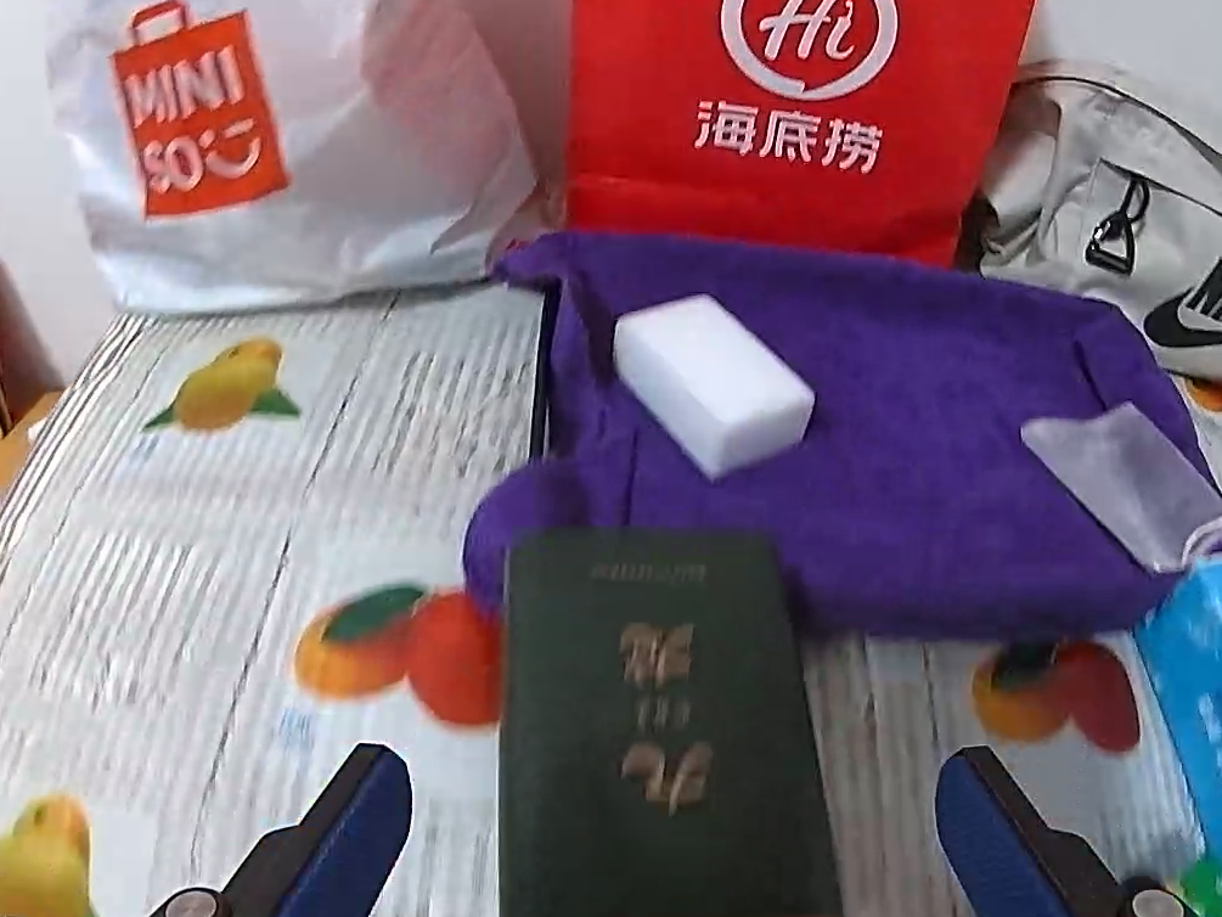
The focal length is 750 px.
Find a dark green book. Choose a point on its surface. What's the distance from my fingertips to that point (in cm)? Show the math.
Where the fingertips would meet: pixel (673, 747), depth ~ 13.1 cm
Dark green book: pixel (664, 743), depth ~ 17.3 cm
Forward = object depth - fingertip depth = 17.3 - 13.1 = 4.2 cm
Right of the fingertips ~ -0.2 cm
Down from the fingertips ~ 1.0 cm
Total distance = sqrt(forward**2 + right**2 + down**2) = sqrt(4.2**2 + (-0.2)**2 + 1.0**2) = 4.3 cm
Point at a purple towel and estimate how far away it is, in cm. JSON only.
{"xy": [907, 439], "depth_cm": 33.6}
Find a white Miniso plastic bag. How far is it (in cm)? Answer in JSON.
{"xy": [238, 62], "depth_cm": 21.2}
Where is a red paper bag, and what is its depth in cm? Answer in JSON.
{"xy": [798, 26], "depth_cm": 29.0}
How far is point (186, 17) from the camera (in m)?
0.190
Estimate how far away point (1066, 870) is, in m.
0.078
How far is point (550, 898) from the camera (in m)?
0.149
